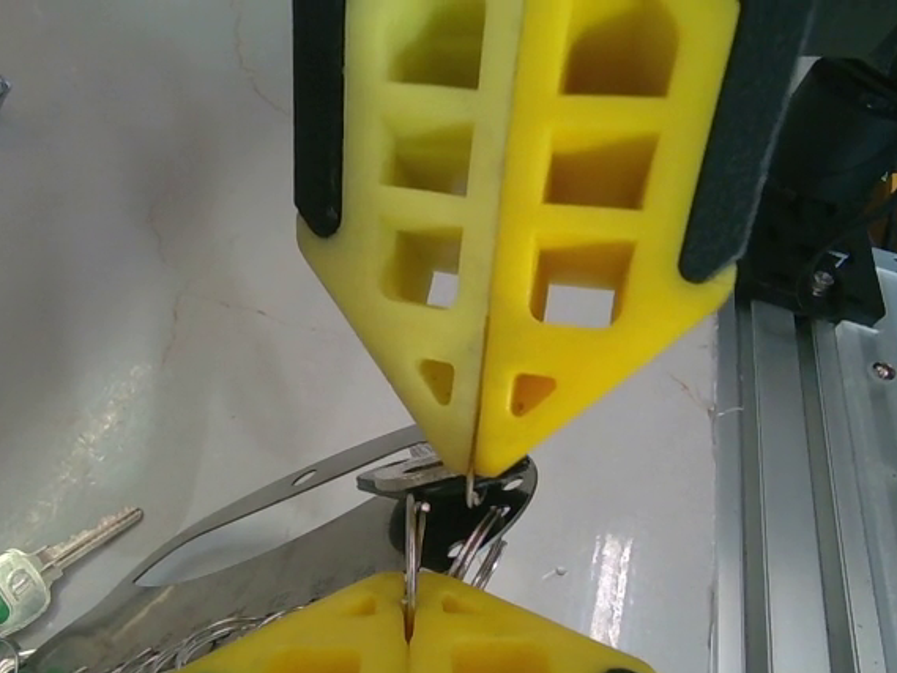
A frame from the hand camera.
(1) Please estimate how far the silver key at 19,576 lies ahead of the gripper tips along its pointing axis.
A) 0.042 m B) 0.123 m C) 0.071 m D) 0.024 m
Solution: C) 0.071 m
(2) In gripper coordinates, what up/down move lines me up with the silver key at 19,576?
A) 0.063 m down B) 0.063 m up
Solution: A) 0.063 m down
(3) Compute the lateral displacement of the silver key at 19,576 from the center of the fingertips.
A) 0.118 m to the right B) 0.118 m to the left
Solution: B) 0.118 m to the left
